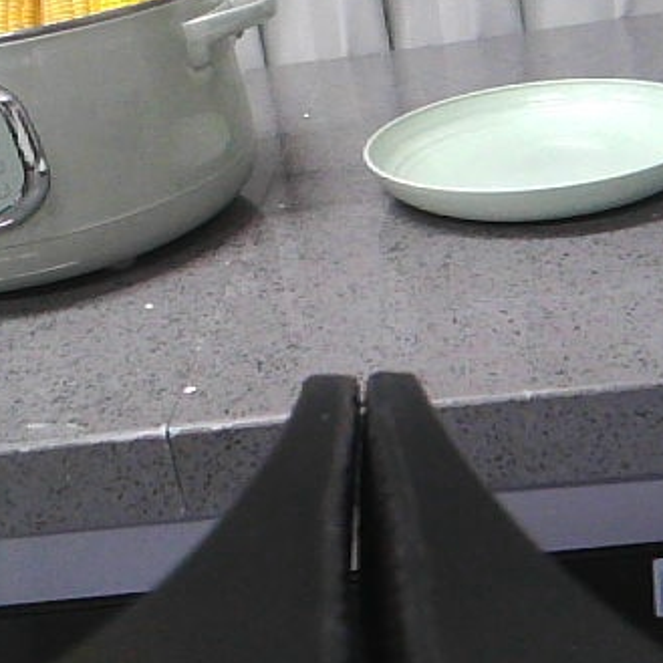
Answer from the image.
* **the pot lateral position vs fingertips:** Left: 153 millimetres.
* **the pot approach depth from the jaw tips:** 344 millimetres.
